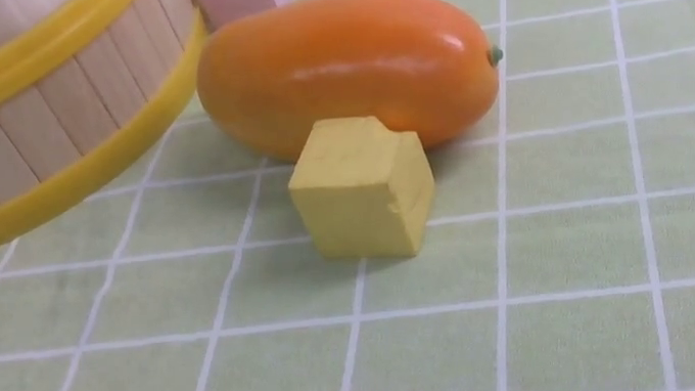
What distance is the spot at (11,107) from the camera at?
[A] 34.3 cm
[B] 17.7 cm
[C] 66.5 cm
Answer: [A] 34.3 cm
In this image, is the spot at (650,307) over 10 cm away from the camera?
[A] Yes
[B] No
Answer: [A] Yes
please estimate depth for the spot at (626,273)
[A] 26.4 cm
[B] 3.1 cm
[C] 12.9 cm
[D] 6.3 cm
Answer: [A] 26.4 cm
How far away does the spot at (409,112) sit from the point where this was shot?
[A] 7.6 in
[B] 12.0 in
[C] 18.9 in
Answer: [B] 12.0 in
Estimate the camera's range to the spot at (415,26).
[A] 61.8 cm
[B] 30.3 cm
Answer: [B] 30.3 cm
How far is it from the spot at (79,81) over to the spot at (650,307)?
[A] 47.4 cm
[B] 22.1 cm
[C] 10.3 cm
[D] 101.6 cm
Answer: [B] 22.1 cm
